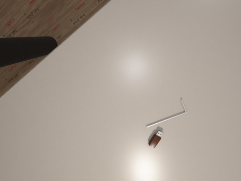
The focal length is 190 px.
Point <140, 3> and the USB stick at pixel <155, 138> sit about 261 millimeters from each other.
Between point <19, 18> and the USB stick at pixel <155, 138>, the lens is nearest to the USB stick at pixel <155, 138>.
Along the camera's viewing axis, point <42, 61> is 366 millimeters out.
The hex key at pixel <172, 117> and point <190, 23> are 180 millimeters apart.
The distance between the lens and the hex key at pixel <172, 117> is 388 millimeters.
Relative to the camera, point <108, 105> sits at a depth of 388 millimeters.
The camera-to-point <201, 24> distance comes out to 340 millimeters.
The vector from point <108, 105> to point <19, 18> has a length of 858 millimeters.
